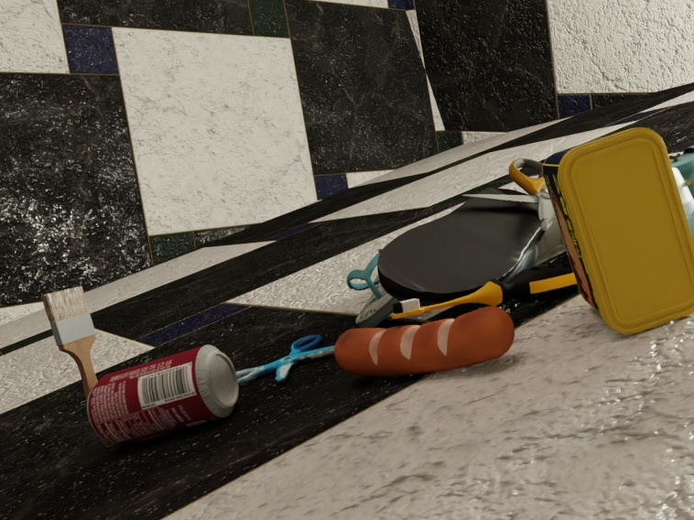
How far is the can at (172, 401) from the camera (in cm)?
71.9
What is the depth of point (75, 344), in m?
0.73
